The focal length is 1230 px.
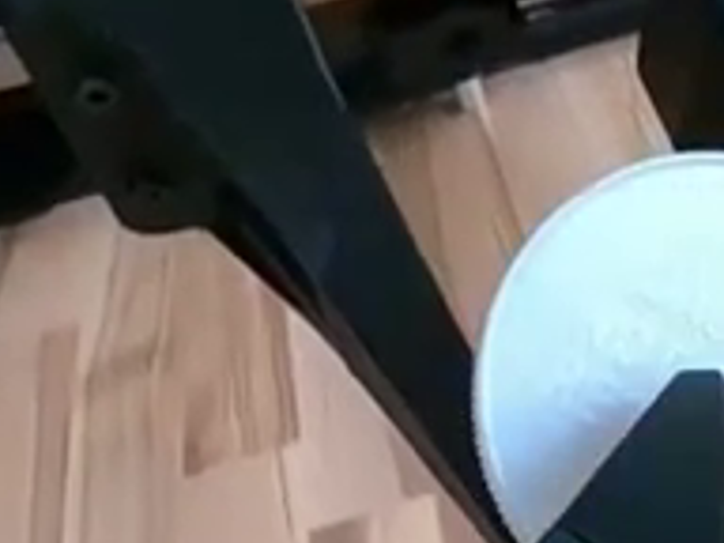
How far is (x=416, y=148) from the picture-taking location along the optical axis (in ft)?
1.82

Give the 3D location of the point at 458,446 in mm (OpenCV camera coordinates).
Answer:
(11, 20, 140)

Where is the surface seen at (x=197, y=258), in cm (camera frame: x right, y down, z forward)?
(-6.6, -0.6, 54.9)

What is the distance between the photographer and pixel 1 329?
1.819 feet

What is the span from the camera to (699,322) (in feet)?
0.38

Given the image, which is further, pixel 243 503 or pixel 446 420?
pixel 243 503

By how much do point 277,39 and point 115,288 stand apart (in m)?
0.42

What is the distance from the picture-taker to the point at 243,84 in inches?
5.46

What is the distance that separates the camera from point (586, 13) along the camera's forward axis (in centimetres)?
56.2

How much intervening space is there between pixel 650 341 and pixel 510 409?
0.01 metres

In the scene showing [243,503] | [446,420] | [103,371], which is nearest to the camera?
[446,420]

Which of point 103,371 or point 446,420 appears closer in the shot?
point 446,420

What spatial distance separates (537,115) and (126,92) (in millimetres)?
417

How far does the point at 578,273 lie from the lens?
0.387ft

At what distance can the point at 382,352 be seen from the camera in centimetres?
14.0

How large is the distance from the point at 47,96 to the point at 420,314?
49 mm

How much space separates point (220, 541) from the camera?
0.44 metres
